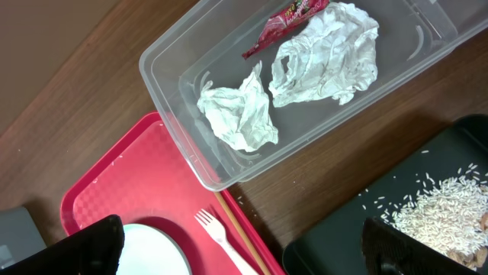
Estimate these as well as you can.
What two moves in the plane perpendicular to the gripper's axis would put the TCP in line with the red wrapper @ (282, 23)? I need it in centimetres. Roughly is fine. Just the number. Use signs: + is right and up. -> [5, 7]
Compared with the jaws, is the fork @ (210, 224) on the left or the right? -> left
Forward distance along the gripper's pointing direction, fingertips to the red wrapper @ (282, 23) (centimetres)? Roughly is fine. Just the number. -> 28
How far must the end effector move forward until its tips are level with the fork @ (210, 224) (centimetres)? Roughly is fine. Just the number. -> 20
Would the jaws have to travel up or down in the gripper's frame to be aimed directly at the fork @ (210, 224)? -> down
